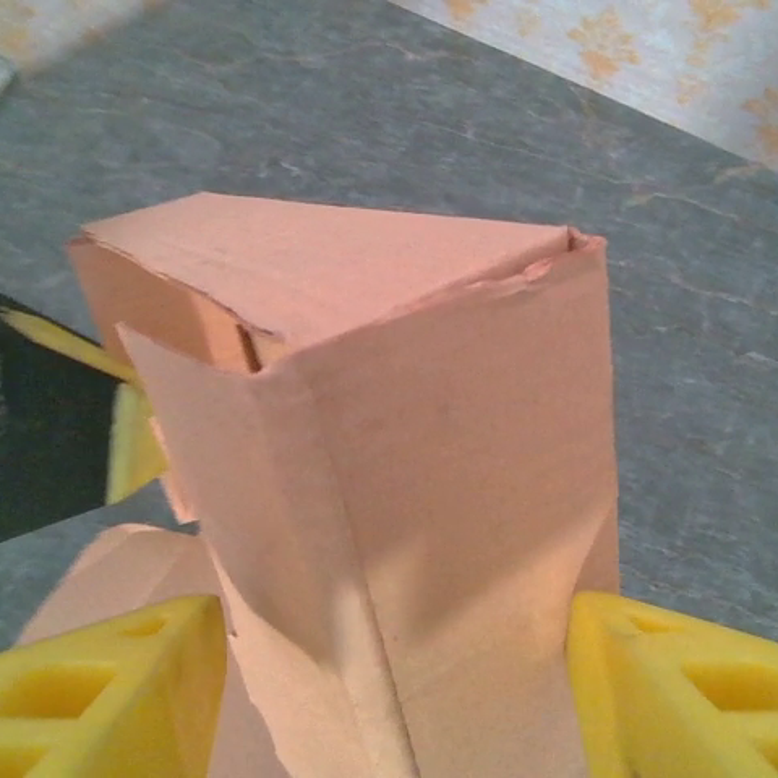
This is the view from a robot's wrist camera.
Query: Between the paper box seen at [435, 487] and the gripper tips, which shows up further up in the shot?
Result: The paper box seen at [435, 487].
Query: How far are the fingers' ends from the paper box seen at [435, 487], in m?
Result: Approximately 0.031 m.
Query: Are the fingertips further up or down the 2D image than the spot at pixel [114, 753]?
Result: Up.
